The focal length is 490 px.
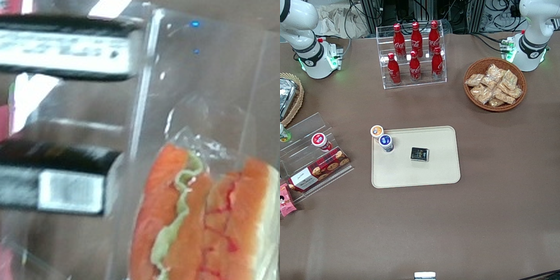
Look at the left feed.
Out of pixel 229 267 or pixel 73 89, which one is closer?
pixel 229 267

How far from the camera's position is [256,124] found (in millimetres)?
389

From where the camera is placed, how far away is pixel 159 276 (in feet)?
0.421

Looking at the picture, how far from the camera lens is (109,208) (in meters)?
0.278

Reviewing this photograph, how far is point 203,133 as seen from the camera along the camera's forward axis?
394 mm

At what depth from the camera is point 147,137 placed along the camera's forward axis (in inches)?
15.75

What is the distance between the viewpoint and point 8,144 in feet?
0.971

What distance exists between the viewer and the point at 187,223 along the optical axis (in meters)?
0.136

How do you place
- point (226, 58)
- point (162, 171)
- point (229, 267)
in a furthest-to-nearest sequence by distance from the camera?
point (226, 58)
point (162, 171)
point (229, 267)

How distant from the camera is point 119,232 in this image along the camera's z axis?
0.424 m

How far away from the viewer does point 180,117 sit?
0.394 m

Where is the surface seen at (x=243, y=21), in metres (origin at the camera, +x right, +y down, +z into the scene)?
(0.078, -0.090, 0.371)

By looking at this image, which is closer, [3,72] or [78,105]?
[3,72]

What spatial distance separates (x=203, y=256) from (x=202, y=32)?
0.898 ft

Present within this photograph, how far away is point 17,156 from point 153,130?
0.141m

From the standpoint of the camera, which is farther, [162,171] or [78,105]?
[78,105]

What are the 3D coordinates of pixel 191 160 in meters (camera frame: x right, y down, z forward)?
(0.016, 0.006, 0.152)

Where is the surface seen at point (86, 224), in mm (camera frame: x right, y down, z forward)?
(-44, 72, 427)

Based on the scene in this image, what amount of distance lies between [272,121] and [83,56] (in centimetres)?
19.0

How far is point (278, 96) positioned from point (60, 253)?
227 millimetres

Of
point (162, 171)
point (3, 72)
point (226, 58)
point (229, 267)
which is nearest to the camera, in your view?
point (229, 267)

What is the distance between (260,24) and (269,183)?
248 mm

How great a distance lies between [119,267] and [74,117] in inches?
5.35
